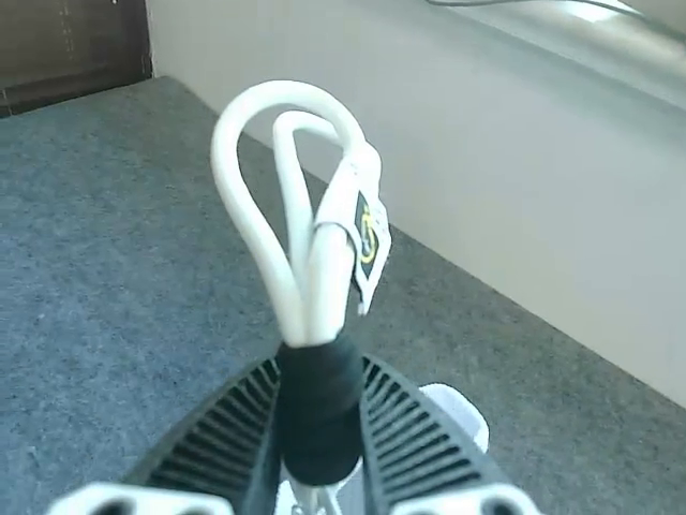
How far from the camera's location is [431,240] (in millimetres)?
534

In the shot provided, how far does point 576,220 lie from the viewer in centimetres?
42.3

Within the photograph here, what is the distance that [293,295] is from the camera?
0.337 feet

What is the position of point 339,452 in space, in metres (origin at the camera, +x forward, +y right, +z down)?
(0.104, -0.004, 0.042)

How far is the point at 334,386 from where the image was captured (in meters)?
0.100

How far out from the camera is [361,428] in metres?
0.102

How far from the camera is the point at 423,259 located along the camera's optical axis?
52.7 centimetres

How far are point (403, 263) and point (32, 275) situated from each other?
34.7cm

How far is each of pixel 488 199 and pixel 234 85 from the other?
1.175 feet

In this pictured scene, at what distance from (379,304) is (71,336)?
265 mm

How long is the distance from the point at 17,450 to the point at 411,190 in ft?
1.320

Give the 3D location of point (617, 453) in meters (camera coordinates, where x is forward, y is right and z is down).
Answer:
(0.399, 0.216, 0.161)

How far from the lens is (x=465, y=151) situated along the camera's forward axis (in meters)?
0.459

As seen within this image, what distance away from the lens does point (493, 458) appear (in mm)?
377

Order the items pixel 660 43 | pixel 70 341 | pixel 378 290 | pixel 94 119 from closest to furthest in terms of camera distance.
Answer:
pixel 660 43 → pixel 70 341 → pixel 378 290 → pixel 94 119

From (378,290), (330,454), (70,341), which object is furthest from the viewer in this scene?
(378,290)

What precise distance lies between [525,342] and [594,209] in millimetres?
140

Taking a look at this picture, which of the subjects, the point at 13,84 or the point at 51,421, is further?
the point at 13,84

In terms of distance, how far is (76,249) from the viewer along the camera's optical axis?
454 mm

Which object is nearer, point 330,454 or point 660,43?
point 330,454

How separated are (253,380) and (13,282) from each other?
1.358 ft

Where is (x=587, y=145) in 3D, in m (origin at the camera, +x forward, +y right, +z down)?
(0.387, 0.185, -0.090)

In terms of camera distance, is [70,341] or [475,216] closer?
[70,341]
